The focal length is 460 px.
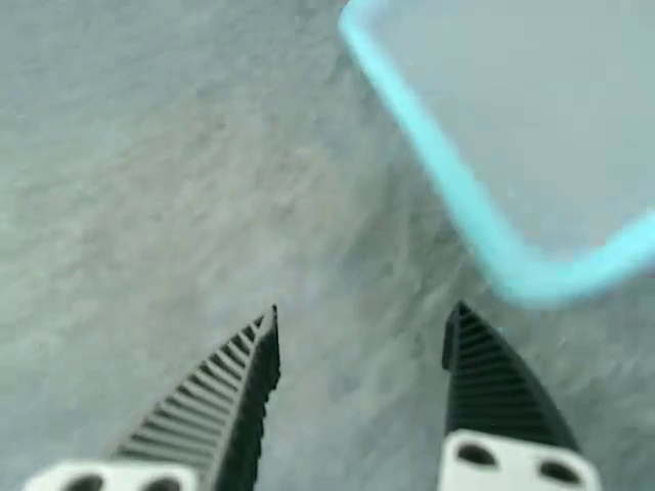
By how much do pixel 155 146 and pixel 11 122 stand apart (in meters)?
0.11

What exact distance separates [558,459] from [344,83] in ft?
0.78

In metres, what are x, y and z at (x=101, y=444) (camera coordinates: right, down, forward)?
(-0.116, 0.102, 0.239)

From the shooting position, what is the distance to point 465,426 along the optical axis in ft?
0.28

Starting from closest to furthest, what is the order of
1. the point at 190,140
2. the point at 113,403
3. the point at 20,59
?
the point at 113,403 < the point at 190,140 < the point at 20,59

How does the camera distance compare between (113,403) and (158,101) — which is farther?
(158,101)

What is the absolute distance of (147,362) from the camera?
0.25 meters

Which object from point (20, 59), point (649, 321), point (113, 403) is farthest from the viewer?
point (20, 59)

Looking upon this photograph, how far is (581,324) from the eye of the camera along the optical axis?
214 millimetres

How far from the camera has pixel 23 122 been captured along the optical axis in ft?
1.01

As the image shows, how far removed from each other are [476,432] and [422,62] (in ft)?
0.74

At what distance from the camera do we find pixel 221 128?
27.9 cm

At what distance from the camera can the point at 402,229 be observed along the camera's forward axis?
0.786 ft

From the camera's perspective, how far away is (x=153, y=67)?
11.89 inches

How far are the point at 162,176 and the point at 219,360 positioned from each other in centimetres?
19.9

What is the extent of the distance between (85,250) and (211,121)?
0.11m

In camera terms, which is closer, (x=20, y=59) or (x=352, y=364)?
(x=352, y=364)

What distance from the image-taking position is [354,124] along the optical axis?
0.26 m

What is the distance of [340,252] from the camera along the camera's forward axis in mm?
243

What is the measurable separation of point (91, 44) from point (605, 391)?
1.203 feet

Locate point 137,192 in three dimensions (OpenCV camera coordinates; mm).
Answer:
(-113, -33, 276)

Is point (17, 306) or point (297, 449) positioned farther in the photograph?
point (17, 306)

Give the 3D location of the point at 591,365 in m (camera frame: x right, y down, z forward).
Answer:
(0.119, 0.053, 0.209)
